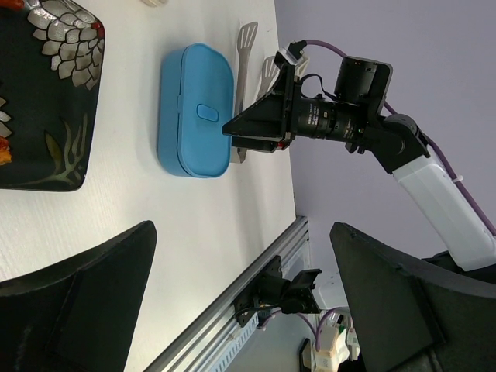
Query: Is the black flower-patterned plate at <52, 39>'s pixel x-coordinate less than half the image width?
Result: yes
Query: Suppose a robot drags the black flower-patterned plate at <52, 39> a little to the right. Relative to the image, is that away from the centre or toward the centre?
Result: toward the centre
